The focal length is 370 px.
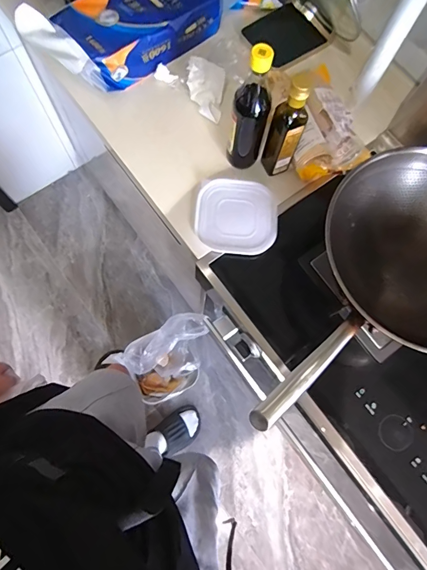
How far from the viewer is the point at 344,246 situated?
0.61 metres

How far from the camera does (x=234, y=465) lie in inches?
54.13

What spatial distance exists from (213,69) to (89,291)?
1.05 metres

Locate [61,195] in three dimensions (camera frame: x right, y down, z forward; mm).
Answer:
(-674, -397, 1653)

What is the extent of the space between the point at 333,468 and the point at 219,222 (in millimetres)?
1135

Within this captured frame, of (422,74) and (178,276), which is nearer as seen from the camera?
(422,74)

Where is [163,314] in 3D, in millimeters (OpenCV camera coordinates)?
(-207, 119, 1528)

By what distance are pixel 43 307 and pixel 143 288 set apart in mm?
413

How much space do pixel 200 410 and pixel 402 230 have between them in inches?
41.07

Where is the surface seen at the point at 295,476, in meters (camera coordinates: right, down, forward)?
(0.303, 0.708, 1.381)

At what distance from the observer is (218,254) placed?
70.8cm

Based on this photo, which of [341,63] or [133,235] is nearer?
[341,63]

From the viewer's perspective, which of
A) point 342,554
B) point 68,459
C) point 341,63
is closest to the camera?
point 68,459

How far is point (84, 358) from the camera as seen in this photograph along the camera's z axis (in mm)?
1484

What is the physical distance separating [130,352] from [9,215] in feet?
3.06

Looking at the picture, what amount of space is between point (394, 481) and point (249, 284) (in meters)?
0.55

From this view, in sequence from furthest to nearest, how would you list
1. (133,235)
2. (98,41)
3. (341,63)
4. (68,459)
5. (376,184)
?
1. (133,235)
2. (341,63)
3. (98,41)
4. (376,184)
5. (68,459)

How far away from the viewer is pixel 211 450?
4.569ft

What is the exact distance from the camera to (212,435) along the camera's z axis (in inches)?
55.45

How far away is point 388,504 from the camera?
0.60 meters

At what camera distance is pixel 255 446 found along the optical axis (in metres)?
1.40

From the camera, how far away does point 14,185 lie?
61.64 inches

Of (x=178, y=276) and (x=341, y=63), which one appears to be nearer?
(x=341, y=63)
